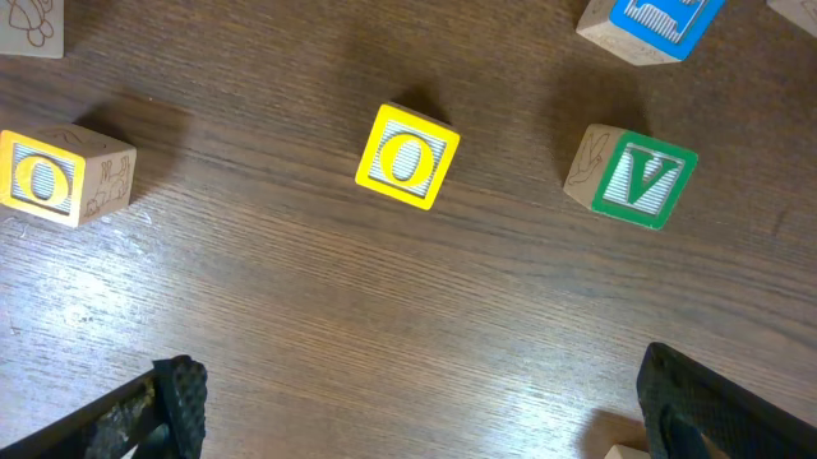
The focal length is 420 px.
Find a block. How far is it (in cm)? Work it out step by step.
Position in the image: (631, 170)
Edge pixels: (574, 158), (681, 194)
Span in pixels = √((681 - 574)² + (194 - 158)²) = 113 px
Physical span ≈ 4.1 cm
Distance from the camera = focal length × physical span / span in pixels = 420 × 4.1 / 113 = 15.2 cm
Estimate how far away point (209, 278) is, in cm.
20.1
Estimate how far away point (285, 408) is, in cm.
22.5
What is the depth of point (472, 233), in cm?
19.0
